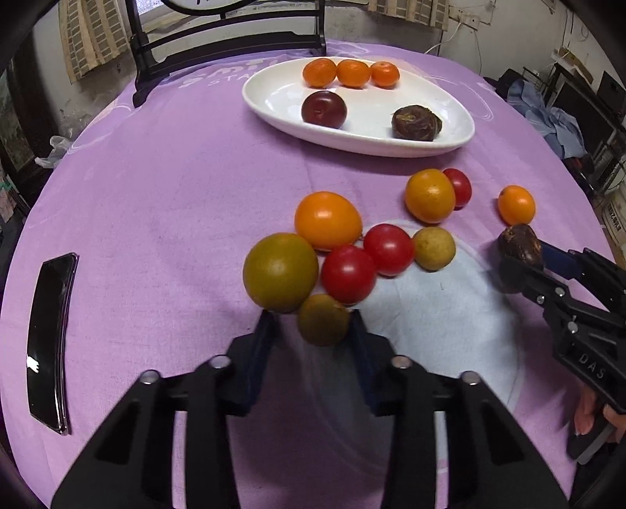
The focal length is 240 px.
[INFO] the spot at <430, 145> distance from viewpoint: 15cm
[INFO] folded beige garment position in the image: not in the image
[INFO] camera range to the orange tomato at <328, 220>: 12cm
[INFO] small yellow-brown fruit pixel: <323, 319>
[INFO] pixel of the olive-green tomato: <280, 272>
